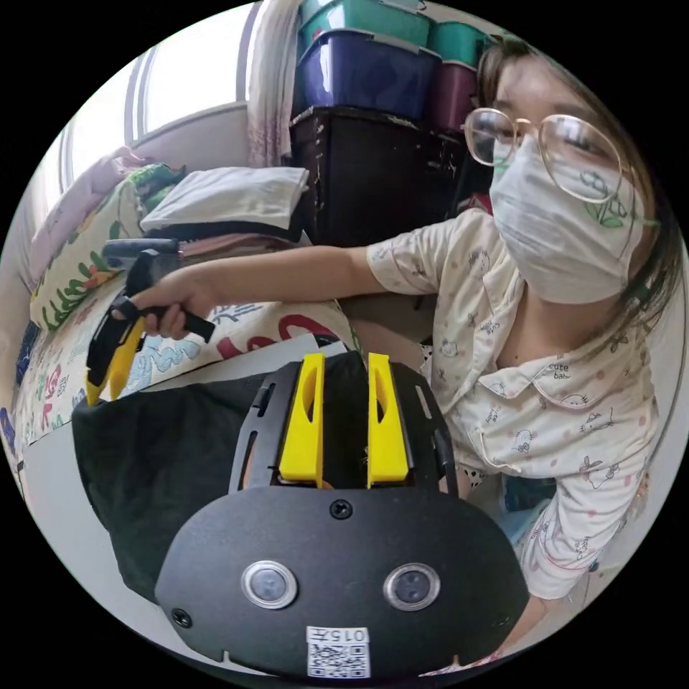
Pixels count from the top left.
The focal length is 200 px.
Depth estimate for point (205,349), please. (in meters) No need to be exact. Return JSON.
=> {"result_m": 0.26}
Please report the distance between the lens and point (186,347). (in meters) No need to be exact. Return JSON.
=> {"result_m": 0.26}
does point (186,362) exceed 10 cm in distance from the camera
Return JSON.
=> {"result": true}
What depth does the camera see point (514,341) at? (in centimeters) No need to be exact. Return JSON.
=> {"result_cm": 26}
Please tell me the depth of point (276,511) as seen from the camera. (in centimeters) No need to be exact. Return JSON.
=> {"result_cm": 4}
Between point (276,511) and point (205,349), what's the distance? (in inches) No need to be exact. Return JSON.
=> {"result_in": 12}
